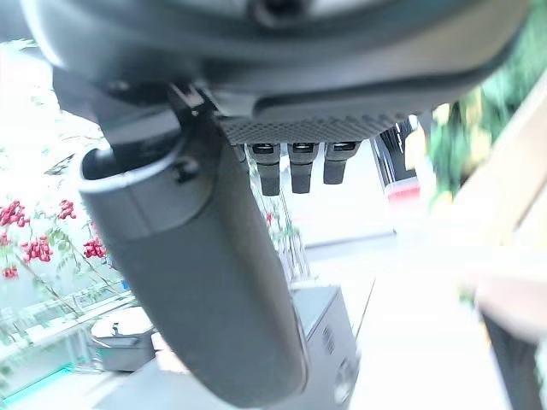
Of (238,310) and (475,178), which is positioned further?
(475,178)

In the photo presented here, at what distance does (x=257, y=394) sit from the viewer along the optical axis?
0.098m

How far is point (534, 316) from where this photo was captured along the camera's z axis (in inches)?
7.87

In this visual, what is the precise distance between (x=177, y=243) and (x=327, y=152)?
0.105 metres

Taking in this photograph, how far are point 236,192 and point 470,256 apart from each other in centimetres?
28.1

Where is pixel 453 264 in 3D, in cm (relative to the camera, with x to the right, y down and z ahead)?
(18.0, 5.1, 25.6)

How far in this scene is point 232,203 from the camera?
6.6 cm

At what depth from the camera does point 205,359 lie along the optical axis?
0.278ft

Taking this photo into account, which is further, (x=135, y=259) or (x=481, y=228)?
(x=481, y=228)

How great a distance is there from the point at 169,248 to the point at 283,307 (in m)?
0.045

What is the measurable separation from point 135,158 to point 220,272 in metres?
0.034

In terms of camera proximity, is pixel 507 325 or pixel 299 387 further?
pixel 507 325

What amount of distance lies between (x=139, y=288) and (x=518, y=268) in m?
0.277

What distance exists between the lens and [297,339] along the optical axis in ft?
0.325

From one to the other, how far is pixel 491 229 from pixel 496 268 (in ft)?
0.200

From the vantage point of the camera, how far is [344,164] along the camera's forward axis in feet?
0.480

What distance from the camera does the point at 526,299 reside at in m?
0.203

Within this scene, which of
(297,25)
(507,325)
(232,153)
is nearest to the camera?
(297,25)

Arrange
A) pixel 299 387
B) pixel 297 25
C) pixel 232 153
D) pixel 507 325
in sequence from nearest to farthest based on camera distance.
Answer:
pixel 297 25, pixel 232 153, pixel 299 387, pixel 507 325

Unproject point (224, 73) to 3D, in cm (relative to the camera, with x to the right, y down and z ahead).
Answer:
(-1.0, -2.8, 5.2)

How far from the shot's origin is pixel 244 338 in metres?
0.083

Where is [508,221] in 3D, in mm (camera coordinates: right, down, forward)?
(247, 9, 269)

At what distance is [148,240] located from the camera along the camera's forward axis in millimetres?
60
